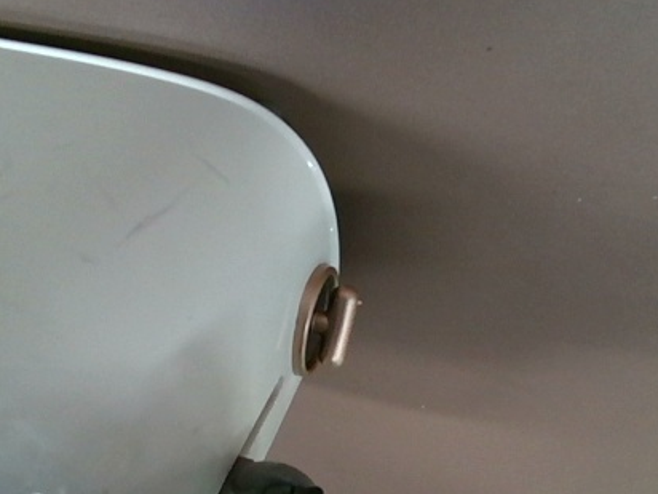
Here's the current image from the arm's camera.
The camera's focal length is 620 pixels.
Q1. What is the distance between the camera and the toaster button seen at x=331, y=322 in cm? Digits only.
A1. 21.1

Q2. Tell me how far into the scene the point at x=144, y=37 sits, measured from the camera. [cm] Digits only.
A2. 22.0

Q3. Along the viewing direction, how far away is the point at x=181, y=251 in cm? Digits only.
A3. 15.2

